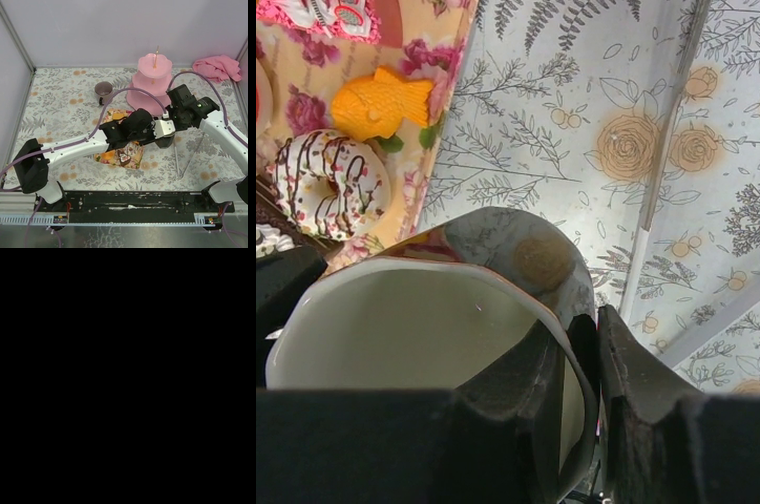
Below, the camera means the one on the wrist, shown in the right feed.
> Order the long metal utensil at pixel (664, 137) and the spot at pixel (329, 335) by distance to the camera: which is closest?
spot at pixel (329, 335)
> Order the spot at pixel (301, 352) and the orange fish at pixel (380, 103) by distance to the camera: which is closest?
spot at pixel (301, 352)
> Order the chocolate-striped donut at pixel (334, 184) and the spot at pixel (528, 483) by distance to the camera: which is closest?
spot at pixel (528, 483)
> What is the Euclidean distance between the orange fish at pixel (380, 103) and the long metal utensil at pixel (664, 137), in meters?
0.171
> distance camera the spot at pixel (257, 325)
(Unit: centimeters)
13.6
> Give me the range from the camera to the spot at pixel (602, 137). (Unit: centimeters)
28.1
